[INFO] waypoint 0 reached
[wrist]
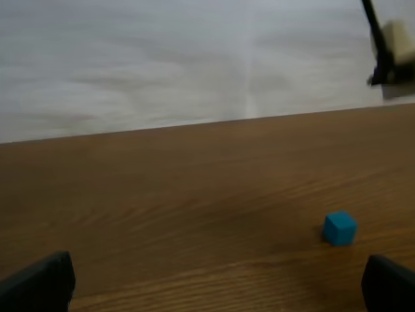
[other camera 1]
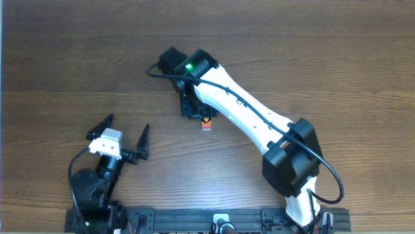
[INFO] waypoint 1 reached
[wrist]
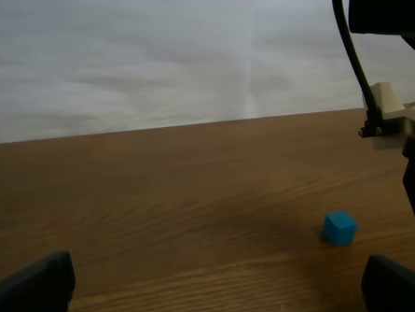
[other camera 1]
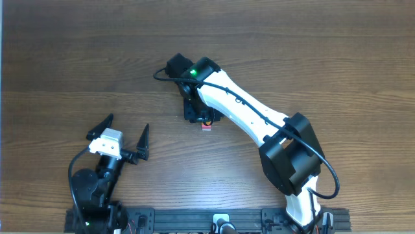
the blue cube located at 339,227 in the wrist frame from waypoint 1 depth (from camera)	33.5 centimeters.
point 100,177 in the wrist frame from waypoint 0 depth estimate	47.7 centimeters.
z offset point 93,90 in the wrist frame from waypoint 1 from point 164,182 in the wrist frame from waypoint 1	12.0 centimeters.
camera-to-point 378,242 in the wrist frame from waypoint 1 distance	34.9 centimeters.
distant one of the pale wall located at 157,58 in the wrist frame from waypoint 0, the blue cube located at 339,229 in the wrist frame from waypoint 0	The pale wall.
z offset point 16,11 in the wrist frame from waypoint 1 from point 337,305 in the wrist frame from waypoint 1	21.9 centimeters.
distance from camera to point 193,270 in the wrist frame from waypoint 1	31.8 centimeters.
